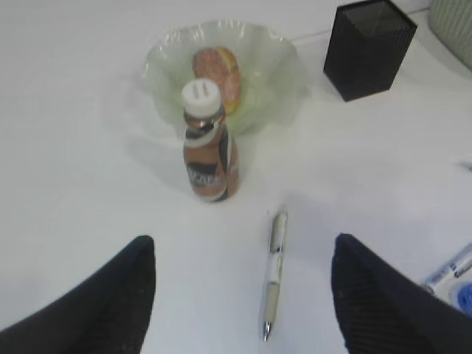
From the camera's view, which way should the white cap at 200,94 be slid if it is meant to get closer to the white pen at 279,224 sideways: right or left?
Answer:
Right
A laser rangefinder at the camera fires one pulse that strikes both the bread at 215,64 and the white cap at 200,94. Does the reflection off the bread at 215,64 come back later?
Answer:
Yes
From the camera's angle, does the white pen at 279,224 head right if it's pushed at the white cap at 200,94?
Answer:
No
